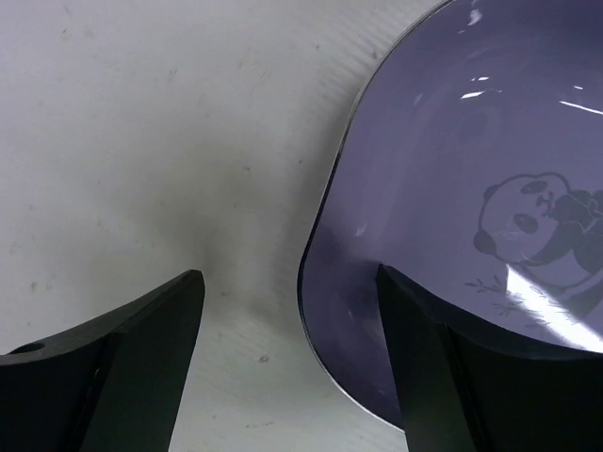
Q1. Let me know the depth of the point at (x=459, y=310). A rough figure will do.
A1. About 0.10 metres

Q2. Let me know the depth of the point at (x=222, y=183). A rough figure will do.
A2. About 0.14 metres

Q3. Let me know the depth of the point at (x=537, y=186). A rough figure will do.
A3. About 0.14 metres

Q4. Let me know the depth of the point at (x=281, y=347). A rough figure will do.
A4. About 0.16 metres

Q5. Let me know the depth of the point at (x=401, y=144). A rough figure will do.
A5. About 0.13 metres

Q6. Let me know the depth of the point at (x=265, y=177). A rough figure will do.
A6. About 0.14 metres

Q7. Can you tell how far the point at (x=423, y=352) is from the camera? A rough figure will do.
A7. About 0.09 metres

